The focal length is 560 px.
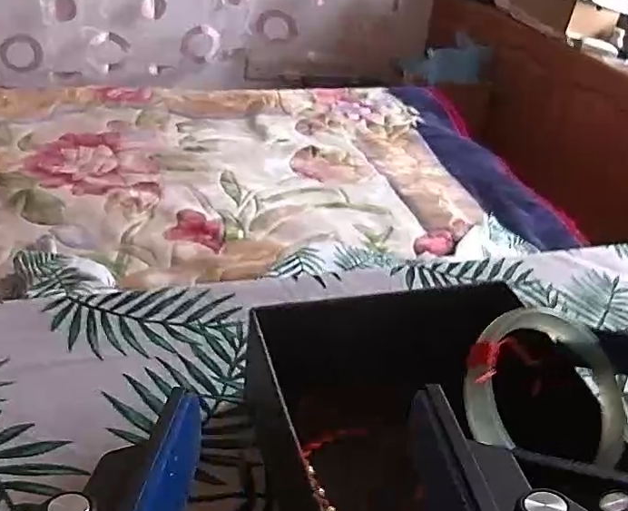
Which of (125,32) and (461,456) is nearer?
(461,456)

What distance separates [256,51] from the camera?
198.6 cm

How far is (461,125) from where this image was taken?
4.555 feet

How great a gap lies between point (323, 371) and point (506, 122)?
5.770 ft

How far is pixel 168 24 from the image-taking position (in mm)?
1812

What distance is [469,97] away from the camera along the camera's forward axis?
1.814 meters

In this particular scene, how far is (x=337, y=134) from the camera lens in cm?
121.9

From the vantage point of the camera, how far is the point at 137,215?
84.6 centimetres

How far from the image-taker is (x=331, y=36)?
2016 mm

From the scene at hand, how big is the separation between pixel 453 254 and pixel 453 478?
0.798m

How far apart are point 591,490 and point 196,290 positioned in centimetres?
23.4

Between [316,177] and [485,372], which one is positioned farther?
[316,177]

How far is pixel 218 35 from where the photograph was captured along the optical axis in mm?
1900

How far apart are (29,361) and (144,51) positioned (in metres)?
1.834

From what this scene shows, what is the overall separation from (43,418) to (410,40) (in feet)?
7.164

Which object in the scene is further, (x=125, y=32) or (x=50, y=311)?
(x=125, y=32)

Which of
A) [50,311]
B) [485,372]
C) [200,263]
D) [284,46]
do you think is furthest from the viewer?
[284,46]

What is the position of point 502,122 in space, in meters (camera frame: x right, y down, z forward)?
(0.649, -0.457, 1.813)

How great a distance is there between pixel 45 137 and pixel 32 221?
33.9cm

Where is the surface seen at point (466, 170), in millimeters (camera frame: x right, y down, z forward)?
(331, -185, 1171)

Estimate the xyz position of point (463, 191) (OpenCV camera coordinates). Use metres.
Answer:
(0.298, -0.127, 1.083)

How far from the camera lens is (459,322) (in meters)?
0.256

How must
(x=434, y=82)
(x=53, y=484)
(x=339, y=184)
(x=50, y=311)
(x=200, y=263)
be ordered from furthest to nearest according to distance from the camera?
(x=434, y=82), (x=339, y=184), (x=200, y=263), (x=50, y=311), (x=53, y=484)
